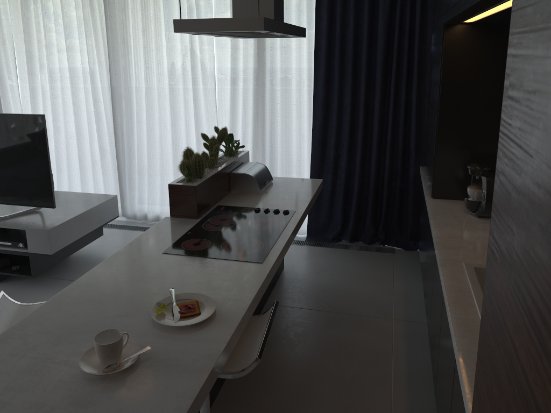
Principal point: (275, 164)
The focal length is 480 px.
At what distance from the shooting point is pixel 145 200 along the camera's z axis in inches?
193

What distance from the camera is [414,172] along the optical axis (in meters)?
4.08

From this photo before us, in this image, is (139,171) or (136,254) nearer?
(136,254)

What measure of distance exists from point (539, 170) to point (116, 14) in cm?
469

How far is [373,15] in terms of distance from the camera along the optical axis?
3931 mm

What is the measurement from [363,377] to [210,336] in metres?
1.29

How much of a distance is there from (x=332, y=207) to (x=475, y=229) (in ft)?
6.14

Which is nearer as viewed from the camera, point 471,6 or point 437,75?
point 471,6

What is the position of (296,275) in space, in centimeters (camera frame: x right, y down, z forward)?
(17, 88, 373)

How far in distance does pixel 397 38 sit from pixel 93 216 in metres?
2.85

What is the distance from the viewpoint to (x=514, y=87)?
50 cm

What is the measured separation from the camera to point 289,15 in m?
4.11

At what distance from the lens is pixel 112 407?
51.2 inches

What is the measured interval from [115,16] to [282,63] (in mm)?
1695

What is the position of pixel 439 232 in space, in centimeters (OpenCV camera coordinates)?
(88, 36, 255)

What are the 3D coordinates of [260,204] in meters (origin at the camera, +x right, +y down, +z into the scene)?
(-0.09, 0.26, 3.03)

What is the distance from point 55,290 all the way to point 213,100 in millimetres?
2080

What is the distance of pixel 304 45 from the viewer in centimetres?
417

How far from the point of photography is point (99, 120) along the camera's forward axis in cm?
481

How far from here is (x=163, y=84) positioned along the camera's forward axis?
15.0ft

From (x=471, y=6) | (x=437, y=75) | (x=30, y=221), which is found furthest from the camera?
(x=30, y=221)

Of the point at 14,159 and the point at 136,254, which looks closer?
the point at 136,254

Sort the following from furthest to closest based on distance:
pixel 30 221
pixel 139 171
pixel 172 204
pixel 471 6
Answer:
pixel 139 171 → pixel 30 221 → pixel 172 204 → pixel 471 6
